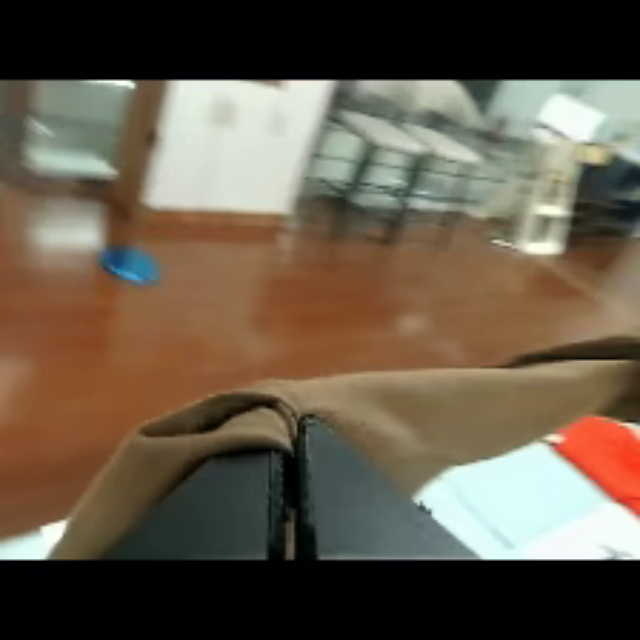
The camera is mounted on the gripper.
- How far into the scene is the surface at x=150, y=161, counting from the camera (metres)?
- The camera is 3.014 m from the surface at x=150, y=161.
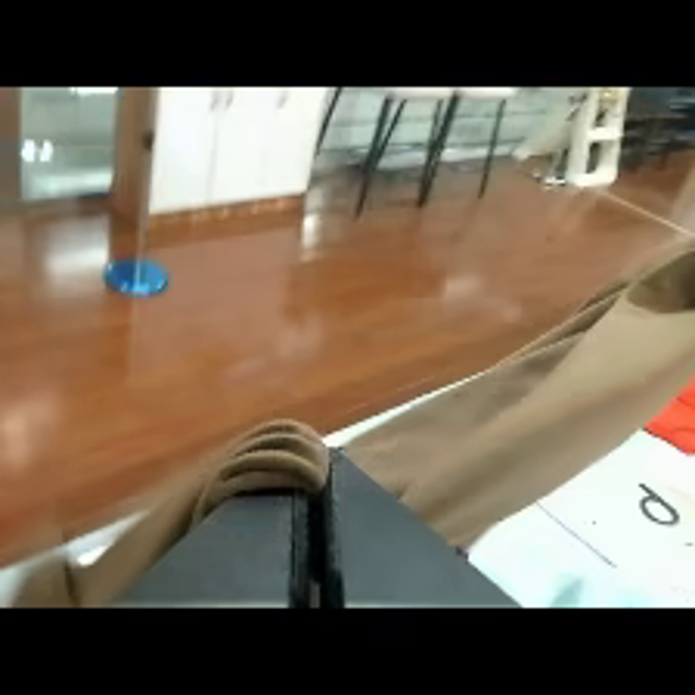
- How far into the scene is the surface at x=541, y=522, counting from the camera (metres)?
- The camera is 1.056 m from the surface at x=541, y=522.
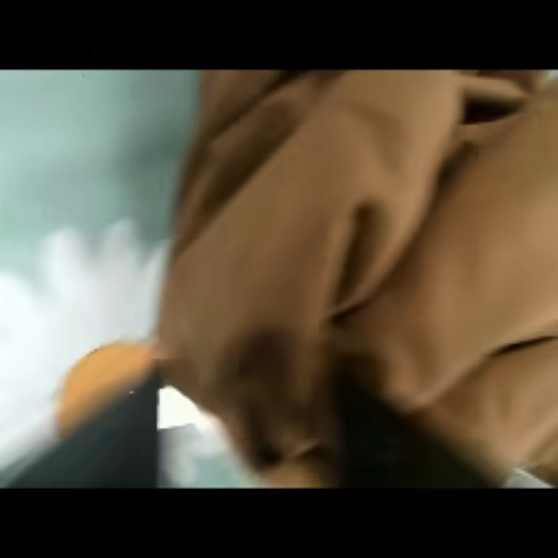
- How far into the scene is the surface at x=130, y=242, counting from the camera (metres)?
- The camera is 0.200 m from the surface at x=130, y=242.
